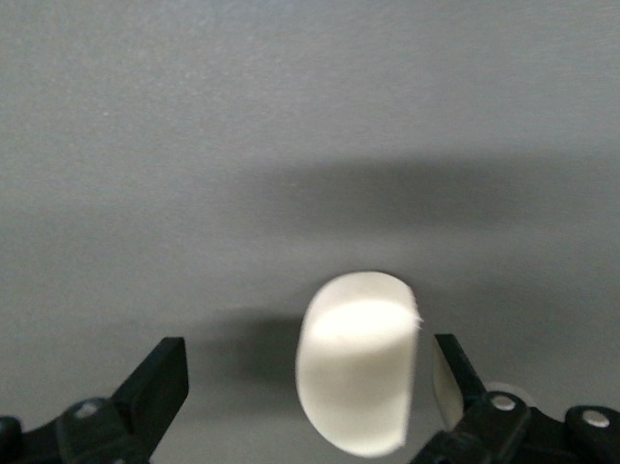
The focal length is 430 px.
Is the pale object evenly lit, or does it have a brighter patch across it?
A brighter patch across it
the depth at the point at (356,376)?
0.156 m
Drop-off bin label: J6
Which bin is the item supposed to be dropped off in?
Bin J6
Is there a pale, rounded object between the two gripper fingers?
Yes, a pale, rounded object sits between them.
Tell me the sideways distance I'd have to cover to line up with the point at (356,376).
Right by 0.017 m
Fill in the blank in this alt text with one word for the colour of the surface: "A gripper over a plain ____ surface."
Gray
